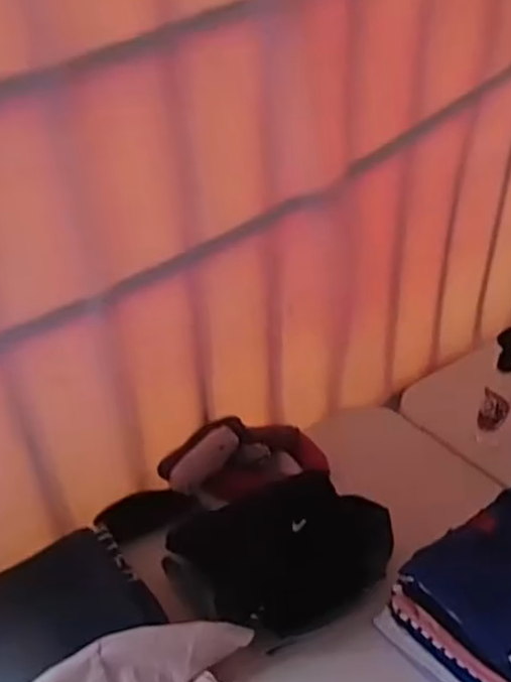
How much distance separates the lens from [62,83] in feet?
2.33

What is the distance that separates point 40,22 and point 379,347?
0.68 metres

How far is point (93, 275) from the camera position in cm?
78.2

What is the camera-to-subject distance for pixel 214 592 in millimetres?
751

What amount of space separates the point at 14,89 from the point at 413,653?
680mm

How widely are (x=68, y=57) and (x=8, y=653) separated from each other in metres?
0.59

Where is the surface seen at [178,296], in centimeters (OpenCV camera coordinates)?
(-8.7, -4.6, 87.4)

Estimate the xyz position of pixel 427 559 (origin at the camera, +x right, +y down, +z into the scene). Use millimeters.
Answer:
(188, 237, 731)

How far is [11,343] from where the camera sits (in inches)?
29.47

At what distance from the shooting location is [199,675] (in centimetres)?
71.5

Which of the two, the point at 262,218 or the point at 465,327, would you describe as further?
the point at 465,327

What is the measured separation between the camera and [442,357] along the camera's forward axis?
1.29m

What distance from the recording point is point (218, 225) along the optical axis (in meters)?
0.85

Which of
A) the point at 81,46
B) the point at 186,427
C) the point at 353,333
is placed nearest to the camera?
the point at 81,46

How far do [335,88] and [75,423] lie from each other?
1.591 feet

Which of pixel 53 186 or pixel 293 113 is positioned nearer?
pixel 53 186

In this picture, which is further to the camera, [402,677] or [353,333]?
[353,333]

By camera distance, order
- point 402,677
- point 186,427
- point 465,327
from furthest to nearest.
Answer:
point 465,327 > point 186,427 > point 402,677

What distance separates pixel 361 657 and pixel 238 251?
51.1 cm

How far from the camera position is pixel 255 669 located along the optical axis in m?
0.75

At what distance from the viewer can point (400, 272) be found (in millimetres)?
1115

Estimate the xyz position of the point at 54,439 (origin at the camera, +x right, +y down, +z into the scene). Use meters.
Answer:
(-0.236, 0.121, 0.859)

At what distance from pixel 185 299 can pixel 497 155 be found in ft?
1.83
